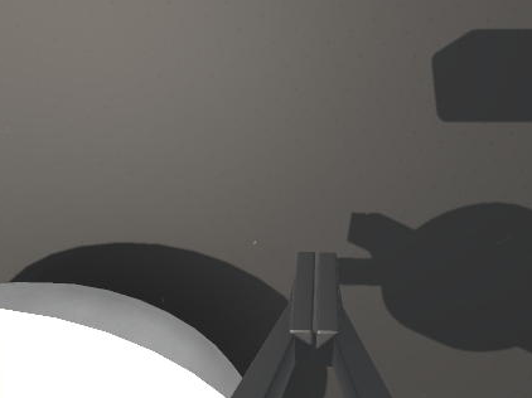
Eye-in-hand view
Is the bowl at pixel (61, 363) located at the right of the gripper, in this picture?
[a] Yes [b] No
[b] No
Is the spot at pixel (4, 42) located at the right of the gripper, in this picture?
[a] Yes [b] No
[b] No
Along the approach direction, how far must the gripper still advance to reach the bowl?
2.1 cm
